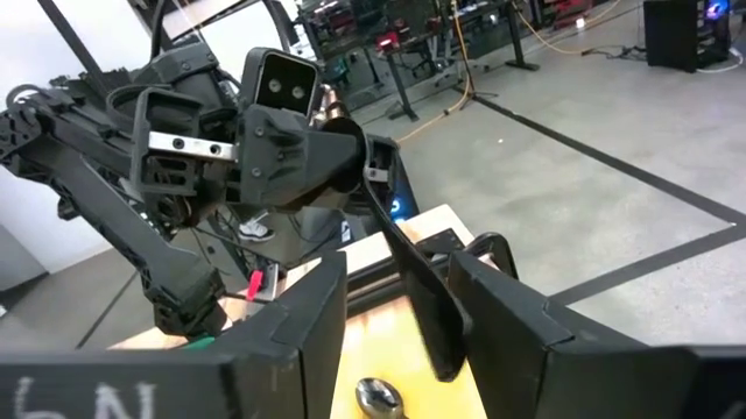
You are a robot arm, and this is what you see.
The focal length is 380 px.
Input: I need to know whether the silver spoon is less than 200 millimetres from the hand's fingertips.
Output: Nope
